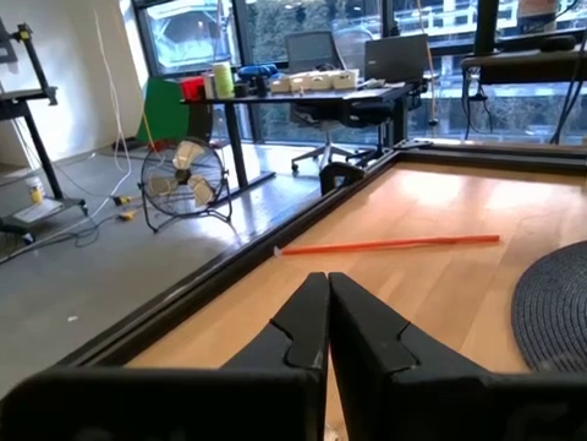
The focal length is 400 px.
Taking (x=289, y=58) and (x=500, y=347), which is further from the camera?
(x=289, y=58)

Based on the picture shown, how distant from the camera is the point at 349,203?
2.011ft

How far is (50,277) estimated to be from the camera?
2225 mm

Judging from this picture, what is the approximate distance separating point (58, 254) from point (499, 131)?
3344mm

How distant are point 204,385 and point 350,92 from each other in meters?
2.248

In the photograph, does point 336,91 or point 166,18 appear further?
point 166,18

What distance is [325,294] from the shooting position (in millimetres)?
89

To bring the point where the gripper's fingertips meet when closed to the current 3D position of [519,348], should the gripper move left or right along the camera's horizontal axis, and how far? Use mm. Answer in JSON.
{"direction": "right", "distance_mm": 170}

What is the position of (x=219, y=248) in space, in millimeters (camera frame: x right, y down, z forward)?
(-433, 161, 2306)

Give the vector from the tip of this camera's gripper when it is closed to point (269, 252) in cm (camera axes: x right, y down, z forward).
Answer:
(-3.8, 2.1, 38.6)

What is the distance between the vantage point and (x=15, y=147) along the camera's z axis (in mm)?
4141

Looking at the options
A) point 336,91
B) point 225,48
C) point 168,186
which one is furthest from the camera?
point 225,48

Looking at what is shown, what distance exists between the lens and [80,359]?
0.330 meters

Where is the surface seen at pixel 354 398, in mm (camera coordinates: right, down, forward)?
(12, 35, 77)

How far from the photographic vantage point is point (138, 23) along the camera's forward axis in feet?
15.475

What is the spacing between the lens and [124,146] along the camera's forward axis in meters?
4.621

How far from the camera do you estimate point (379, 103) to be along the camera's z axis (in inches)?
87.77

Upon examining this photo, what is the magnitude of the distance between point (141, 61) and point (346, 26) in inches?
105.10

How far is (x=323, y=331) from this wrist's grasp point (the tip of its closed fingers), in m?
0.038

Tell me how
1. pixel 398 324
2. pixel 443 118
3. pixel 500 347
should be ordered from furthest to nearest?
pixel 443 118 > pixel 500 347 > pixel 398 324

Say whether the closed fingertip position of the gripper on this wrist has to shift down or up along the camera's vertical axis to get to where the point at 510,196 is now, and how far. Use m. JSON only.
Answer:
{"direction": "up", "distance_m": 0.054}

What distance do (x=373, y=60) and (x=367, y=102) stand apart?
0.376 metres

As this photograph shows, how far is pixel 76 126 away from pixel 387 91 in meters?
3.874

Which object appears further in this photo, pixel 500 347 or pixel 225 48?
pixel 225 48

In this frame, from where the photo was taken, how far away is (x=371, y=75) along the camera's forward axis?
7.506 ft

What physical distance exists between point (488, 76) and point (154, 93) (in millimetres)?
3398

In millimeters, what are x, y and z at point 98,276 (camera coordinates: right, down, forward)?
(-1086, 310, 2169)
